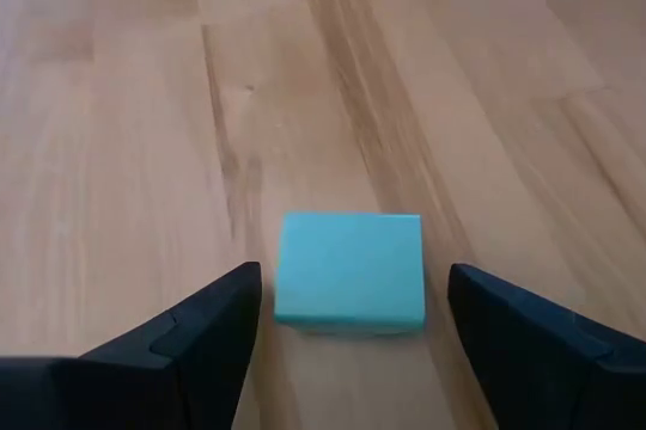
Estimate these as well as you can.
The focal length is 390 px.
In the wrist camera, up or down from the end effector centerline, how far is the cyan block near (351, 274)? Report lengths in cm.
1.0 centimetres up
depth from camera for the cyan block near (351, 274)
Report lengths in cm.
9.5 centimetres
